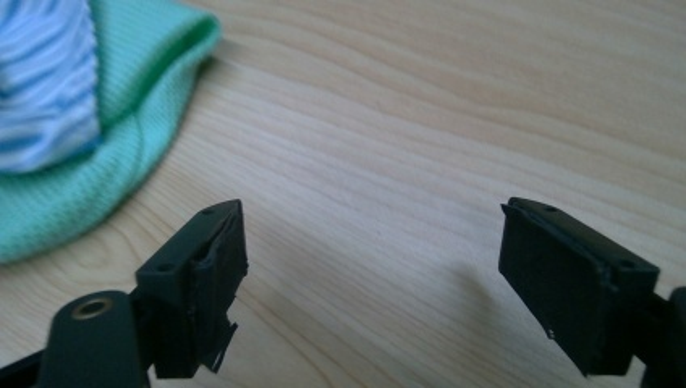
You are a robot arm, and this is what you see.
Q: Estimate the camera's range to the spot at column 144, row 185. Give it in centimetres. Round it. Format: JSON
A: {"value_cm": 14}
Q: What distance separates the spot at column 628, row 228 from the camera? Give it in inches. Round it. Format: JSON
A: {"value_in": 5}
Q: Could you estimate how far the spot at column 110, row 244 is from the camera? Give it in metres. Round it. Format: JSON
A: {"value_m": 0.13}
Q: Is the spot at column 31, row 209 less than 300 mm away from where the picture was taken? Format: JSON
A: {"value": true}
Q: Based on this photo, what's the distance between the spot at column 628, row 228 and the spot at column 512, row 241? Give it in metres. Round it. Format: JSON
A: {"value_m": 0.07}
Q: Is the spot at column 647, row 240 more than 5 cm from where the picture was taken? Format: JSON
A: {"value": true}
